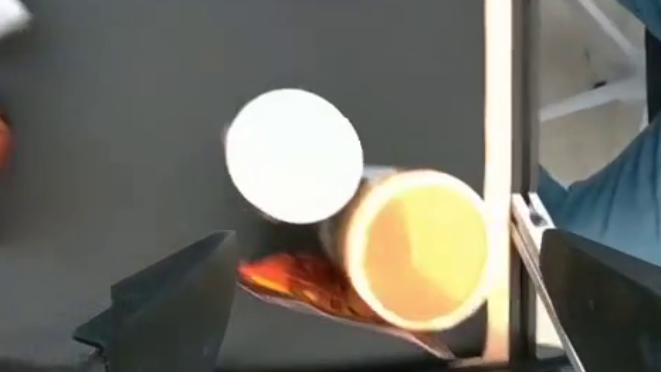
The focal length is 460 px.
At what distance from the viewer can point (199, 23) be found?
0.253 metres

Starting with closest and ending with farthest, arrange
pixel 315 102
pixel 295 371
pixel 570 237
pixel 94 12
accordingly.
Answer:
1. pixel 570 237
2. pixel 315 102
3. pixel 94 12
4. pixel 295 371

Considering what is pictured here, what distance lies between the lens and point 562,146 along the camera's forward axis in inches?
39.14

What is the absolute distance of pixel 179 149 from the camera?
25.6cm

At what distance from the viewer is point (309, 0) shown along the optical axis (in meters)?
0.263

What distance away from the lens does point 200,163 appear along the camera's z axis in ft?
0.847

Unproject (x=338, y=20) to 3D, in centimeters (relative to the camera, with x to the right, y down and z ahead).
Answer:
(0.5, -9.7, 26.7)

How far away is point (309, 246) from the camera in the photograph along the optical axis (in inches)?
10.66

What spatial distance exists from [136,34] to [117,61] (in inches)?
0.71

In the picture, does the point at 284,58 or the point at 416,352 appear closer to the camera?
the point at 284,58

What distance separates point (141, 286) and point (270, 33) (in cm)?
21.2

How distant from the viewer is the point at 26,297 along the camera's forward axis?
24.6 centimetres

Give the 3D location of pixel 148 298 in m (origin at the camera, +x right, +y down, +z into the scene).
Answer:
(-0.028, 0.017, 0.072)

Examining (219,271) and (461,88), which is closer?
(219,271)

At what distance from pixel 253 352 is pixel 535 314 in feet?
0.602

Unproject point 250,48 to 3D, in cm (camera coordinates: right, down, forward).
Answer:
(-4.5, -7.8, 25.9)

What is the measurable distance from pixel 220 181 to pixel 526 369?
0.738 feet

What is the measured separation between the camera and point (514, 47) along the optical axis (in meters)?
0.290

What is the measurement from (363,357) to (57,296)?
176 mm

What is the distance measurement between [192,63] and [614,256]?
0.227 m

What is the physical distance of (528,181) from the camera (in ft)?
0.983

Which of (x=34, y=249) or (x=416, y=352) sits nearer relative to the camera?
(x=34, y=249)

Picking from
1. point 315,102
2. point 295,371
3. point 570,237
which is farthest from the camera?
point 295,371
